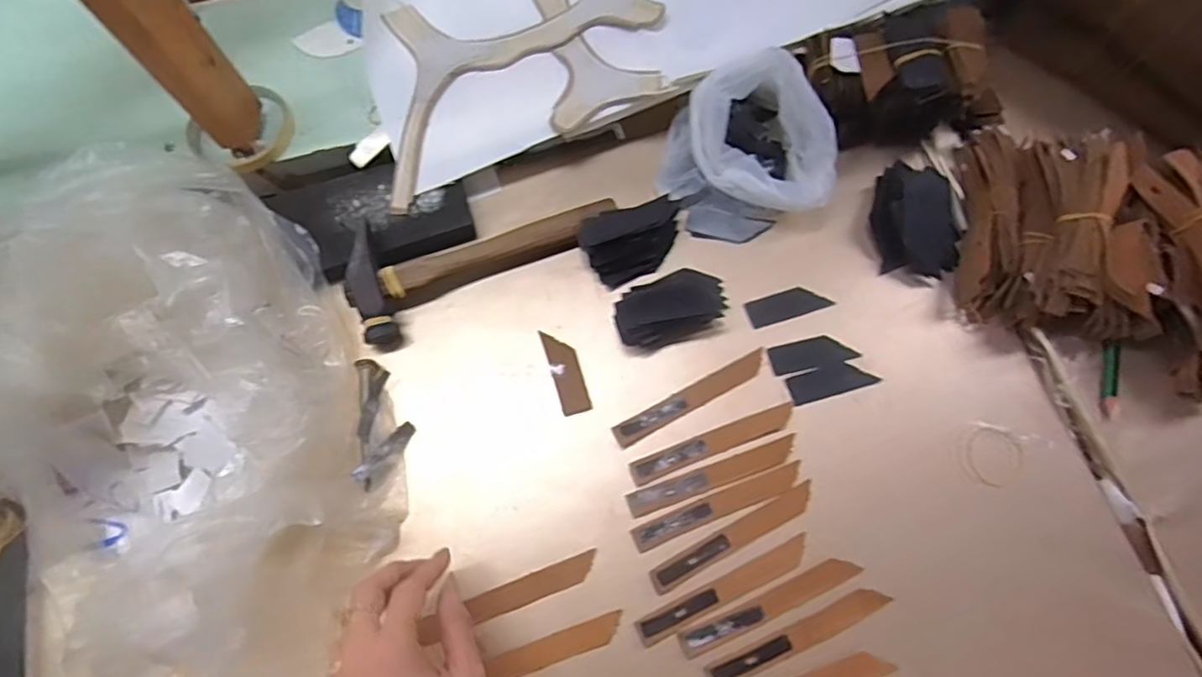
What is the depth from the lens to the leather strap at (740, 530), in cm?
41.7
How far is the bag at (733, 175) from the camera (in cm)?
47.8
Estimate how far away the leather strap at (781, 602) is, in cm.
39.9
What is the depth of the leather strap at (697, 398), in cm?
45.1
